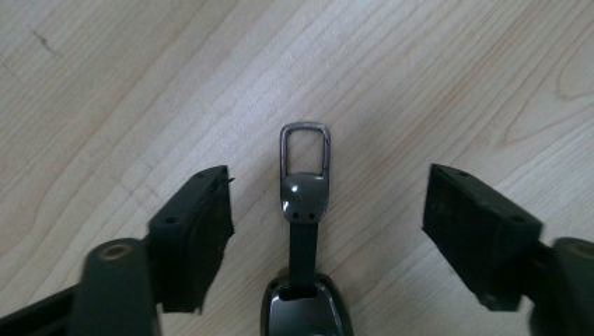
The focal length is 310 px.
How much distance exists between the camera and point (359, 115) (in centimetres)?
13.0

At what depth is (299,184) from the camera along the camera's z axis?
12.4 cm

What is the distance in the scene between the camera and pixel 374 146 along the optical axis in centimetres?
13.2

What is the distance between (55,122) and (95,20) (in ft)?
0.16

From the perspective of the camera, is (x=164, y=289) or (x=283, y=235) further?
(x=283, y=235)

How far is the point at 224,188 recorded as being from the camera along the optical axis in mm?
95

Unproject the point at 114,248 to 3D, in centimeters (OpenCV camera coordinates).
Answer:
(-4.1, 1.8, 6.7)

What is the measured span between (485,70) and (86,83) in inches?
6.75

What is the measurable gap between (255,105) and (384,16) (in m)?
0.07

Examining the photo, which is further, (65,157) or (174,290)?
(65,157)

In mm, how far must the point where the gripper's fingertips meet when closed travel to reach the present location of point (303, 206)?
15

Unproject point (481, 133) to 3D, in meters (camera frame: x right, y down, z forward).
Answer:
(0.078, -0.015, 0.128)

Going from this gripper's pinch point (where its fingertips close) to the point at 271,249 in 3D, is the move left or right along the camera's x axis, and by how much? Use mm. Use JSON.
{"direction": "left", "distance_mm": 22}

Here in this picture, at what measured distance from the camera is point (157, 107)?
0.13m

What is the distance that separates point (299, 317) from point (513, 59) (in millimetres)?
138

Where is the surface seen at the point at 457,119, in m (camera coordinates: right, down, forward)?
(0.068, -0.021, 0.128)

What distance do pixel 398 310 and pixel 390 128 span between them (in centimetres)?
8.5

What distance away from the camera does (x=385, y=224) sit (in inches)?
5.36

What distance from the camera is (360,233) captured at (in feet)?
0.45

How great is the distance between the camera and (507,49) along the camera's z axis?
0.12m

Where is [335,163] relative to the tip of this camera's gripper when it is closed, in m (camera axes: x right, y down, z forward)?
(0.007, -0.010, 0.020)

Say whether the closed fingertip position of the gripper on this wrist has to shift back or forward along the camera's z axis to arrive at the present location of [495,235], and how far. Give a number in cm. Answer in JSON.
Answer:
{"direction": "back", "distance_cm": 4.5}

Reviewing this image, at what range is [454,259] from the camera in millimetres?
84

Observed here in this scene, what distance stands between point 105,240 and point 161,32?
99 millimetres

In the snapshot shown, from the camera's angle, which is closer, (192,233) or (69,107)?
(192,233)
